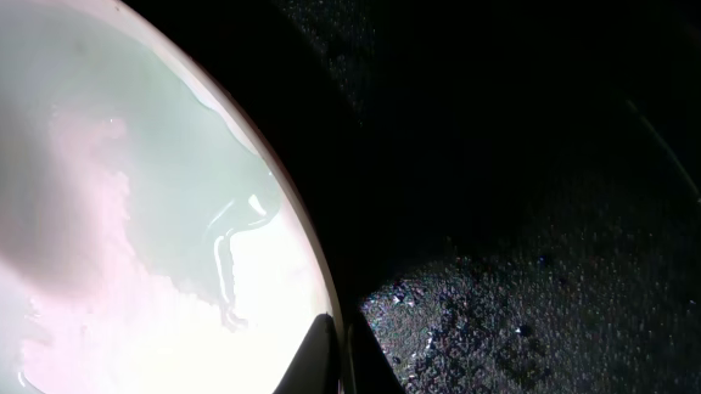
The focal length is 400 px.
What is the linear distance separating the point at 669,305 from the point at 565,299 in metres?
0.022

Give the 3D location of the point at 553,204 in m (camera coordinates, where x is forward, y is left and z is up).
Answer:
(0.091, -0.045, -0.002)

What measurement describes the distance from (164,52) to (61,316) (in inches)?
3.92

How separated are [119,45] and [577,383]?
0.140m

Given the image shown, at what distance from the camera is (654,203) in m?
0.087

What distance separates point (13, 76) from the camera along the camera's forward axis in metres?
0.097

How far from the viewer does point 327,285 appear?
0.321ft

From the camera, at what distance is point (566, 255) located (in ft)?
0.308

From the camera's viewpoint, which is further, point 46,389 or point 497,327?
point 46,389

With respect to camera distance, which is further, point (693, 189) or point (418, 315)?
point (418, 315)

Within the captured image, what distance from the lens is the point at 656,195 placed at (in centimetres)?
8.6

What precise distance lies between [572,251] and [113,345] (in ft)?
0.448

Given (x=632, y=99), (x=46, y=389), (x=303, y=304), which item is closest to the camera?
(x=632, y=99)

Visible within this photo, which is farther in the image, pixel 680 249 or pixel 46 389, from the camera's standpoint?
pixel 46 389

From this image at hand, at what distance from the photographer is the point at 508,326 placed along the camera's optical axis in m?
0.103

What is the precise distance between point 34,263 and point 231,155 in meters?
0.085

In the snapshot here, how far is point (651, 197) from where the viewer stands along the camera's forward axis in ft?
0.285

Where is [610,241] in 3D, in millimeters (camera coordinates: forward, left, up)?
(91, -59, -10)

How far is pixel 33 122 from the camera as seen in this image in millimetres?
102

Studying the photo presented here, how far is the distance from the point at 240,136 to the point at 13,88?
0.213 ft

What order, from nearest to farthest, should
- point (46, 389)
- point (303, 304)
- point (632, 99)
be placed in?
point (632, 99), point (303, 304), point (46, 389)

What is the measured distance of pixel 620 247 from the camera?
91 mm

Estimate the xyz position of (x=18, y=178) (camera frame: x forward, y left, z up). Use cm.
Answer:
(11.0, 9.7, 0.6)
